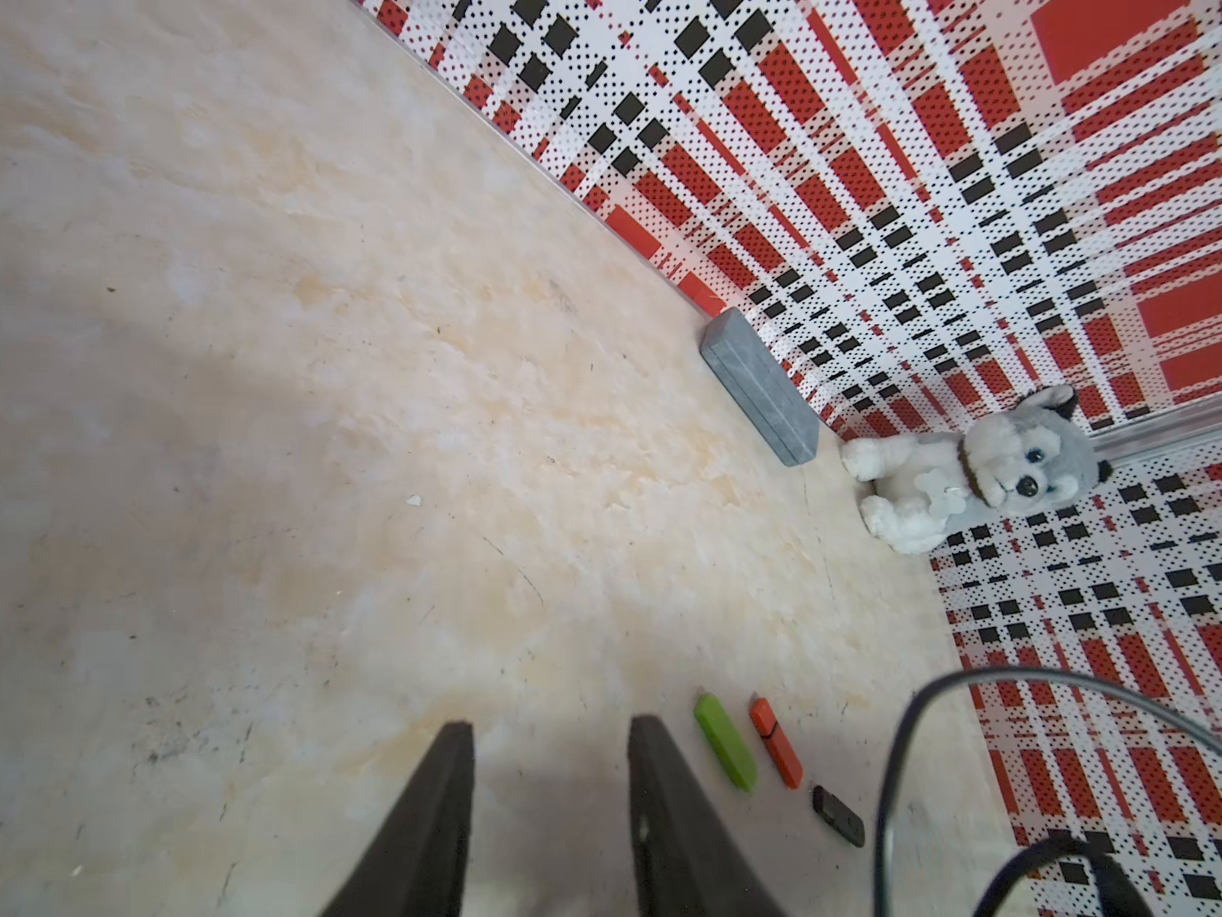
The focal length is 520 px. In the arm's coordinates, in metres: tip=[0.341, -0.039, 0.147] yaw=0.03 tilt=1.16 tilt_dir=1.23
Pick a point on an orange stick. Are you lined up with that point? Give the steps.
Orange stick: at (775, 743)
Going straight down, the gripper lands at: (305, 769)
Error right in the picture ≈ 0.310 m
Error up in the picture ≈ 0.020 m
Picture right, in the arm's axes = (cos(yaw), sin(yaw)) = (cos(0.03), sin(0.03)) = (1.000, 0.030)
Picture up, in the arm's axes = (-sin(yaw), cos(yaw)) = (-0.030, 1.000)
Move = error right * picture right + error up * picture up = 0.310 * (1.000, 0.030) + 0.020 * (-0.030, 1.000) = (0.309, 0.029) m
New position = tip + move = (0.341, -0.039) + (0.309, 0.029) = (0.650, -0.010) m
Length of the move = sqrt(0.309^2 + 0.029^2) = 0.310 m
Lined up (within 0.02 m)? 0.310 >= 0.02, so no
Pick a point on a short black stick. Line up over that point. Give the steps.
Short black stick: at (837, 816)
Going straight down, the gripper lands at: (305, 769)
Error right in the picture ≈ 0.376 m
Error up in the picture ≈ -0.022 m
Picture right, in the arm's axes = (cos(yaw), sin(yaw)) = (cos(0.03), sin(0.03)) = (1.000, 0.030)
Picture up, in the arm's axes = (-sin(yaw), cos(yaw)) = (-0.030, 1.000)
Move = error right * picture right + error up * picture up = 0.376 * (1.000, 0.030) + (-0.022) * (-0.030, 1.000) = (0.377, -0.011) m
New position = tip + move = (0.341, -0.039) + (0.377, -0.011) = (0.718, -0.050) m
Length of the move = sqrt(0.377^2 + (-0.011)^2) = 0.377 m
Lined up before the move (within 0.02 m)? 0.377 >= 0.02, so no
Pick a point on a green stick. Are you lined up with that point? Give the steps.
Green stick: at (725, 743)
Going straight down, the gripper lands at: (305, 769)
Error right in the picture ≈ 0.250 m
Error up in the picture ≈ 0.018 m
Picture right, in the arm's axes = (cos(yaw), sin(yaw)) = (cos(0.03), sin(0.03)) = (1.000, 0.030)
Picture up, in the arm's axes = (-sin(yaw), cos(yaw)) = (-0.030, 1.000)
Move = error right * picture right + error up * picture up = 0.250 * (1.000, 0.030) + 0.018 * (-0.030, 1.000) = (0.249, 0.025) m
New position = tip + move = (0.341, -0.039) + (0.249, 0.025) = (0.590, -0.014) m
Length of the move = sqrt(0.249^2 + 0.025^2) = 0.250 m
Lined up (within 0.02 m)? 0.250 >= 0.02, so no
